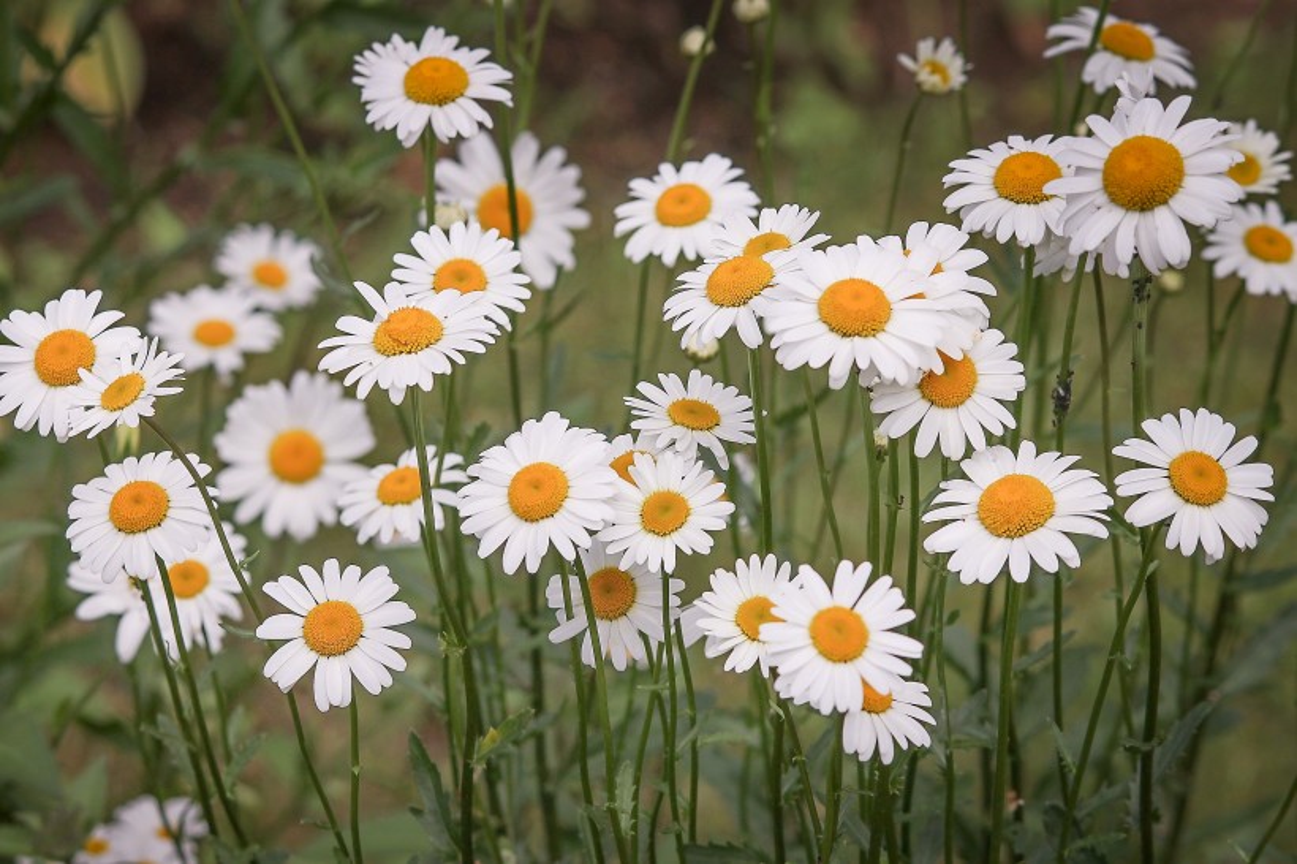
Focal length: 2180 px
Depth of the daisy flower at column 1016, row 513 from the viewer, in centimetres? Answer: It's roughly 51.9 cm from the lens.
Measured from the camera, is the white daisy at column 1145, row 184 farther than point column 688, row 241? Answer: No.
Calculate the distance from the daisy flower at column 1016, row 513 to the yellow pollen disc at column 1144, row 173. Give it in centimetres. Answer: Roughly 9.0 cm in a straight line.
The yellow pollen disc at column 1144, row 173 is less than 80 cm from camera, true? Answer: Yes.
